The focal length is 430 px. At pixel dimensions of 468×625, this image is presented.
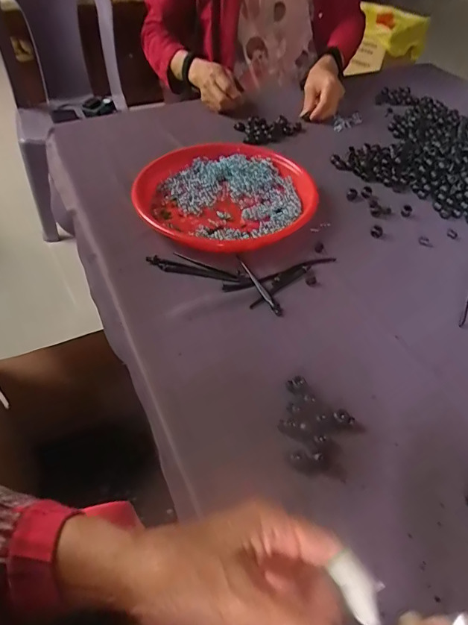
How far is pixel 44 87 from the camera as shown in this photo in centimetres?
202.8

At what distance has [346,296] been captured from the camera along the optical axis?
0.509 meters

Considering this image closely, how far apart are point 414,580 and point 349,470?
0.085m

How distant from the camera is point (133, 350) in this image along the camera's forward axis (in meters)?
0.448

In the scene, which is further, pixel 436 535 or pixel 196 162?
pixel 196 162

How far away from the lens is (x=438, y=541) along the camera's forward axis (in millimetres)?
322

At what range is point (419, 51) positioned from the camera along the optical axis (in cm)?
163.5

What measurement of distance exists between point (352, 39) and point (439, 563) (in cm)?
101.5

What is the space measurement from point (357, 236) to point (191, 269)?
0.231 m

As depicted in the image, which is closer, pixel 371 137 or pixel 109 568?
pixel 109 568

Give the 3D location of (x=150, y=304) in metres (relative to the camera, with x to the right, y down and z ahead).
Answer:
(-0.095, -0.009, 0.480)

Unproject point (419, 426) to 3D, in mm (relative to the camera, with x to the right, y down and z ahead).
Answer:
(169, 104, 389)

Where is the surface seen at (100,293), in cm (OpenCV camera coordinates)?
(-16.1, -2.3, 51.4)

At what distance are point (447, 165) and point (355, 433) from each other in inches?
18.97

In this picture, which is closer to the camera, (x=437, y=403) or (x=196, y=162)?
(x=437, y=403)

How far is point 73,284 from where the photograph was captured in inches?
59.89

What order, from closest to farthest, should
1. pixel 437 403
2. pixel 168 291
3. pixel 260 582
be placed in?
pixel 260 582, pixel 437 403, pixel 168 291

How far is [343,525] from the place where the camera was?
0.332 meters

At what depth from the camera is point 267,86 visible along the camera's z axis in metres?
1.003

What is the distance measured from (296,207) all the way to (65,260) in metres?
1.064

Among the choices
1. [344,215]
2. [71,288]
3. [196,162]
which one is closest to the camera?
[344,215]

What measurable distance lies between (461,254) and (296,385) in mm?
317

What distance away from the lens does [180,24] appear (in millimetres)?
992
